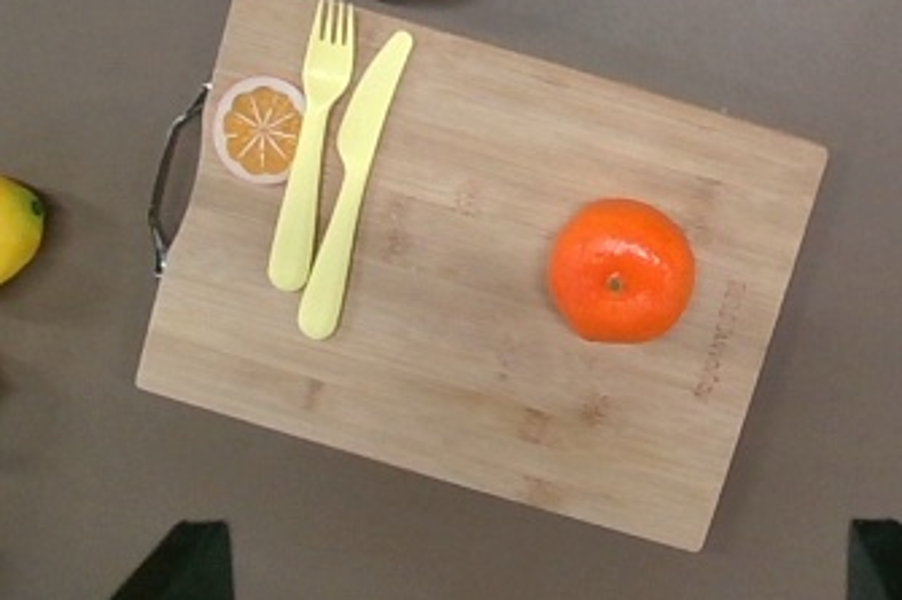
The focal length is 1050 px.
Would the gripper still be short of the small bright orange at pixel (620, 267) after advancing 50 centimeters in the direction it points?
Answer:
No.
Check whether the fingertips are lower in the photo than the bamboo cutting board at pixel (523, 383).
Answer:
Yes.
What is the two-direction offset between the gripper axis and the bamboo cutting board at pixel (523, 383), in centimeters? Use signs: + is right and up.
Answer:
(-3.7, -10.2)
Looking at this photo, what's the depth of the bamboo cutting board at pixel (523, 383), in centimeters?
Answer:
57.2
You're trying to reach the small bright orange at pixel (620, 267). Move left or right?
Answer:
right
